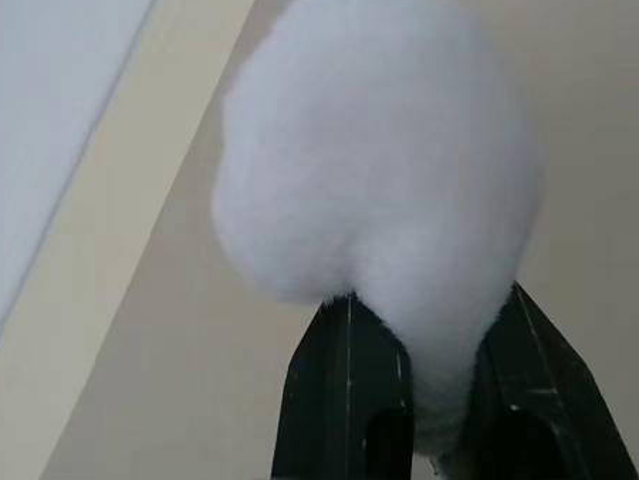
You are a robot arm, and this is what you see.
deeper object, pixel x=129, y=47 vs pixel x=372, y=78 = pixel x=129, y=47
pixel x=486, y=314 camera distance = 2.6 inches
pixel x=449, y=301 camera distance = 2.5 inches
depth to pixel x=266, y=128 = 2.7 inches
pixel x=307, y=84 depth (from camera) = 2.7 inches
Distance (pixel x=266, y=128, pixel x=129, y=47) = 19.9 inches
